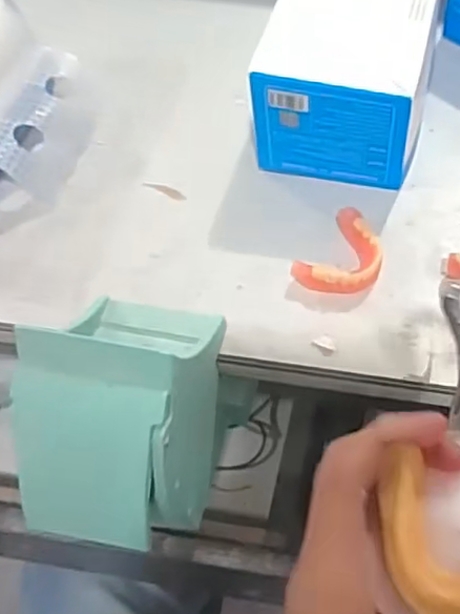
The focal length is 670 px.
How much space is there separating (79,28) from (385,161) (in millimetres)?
299

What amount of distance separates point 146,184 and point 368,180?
0.152m

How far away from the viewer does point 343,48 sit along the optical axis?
1.317 feet

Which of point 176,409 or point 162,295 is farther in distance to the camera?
point 162,295

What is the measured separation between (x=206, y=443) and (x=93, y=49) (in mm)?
332

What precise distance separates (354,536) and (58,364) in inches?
6.46

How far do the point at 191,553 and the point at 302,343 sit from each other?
15.5 centimetres

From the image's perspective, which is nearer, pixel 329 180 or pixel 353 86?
pixel 353 86

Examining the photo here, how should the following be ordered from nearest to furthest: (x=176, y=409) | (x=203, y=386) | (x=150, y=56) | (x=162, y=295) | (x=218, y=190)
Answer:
(x=176, y=409), (x=203, y=386), (x=162, y=295), (x=218, y=190), (x=150, y=56)

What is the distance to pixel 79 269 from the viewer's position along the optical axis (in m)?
0.436

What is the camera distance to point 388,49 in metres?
0.396

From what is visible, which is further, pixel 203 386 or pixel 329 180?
pixel 329 180

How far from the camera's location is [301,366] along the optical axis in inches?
15.09

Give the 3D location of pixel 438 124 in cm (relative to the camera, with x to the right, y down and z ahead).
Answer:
(15.2, -13.3, 46.7)

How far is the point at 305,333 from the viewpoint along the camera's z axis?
1.282 feet

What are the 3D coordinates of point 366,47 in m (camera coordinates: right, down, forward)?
(0.084, -0.159, 0.400)

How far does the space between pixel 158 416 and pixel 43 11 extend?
419 millimetres

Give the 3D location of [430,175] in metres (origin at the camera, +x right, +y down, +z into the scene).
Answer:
(0.138, -0.092, 0.444)

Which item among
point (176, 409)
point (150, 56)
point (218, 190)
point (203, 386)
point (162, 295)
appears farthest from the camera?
point (150, 56)

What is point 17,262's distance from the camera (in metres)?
0.447

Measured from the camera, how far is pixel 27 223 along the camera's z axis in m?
0.468

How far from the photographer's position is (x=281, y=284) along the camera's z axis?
1.358ft

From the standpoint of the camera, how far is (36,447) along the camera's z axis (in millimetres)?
340
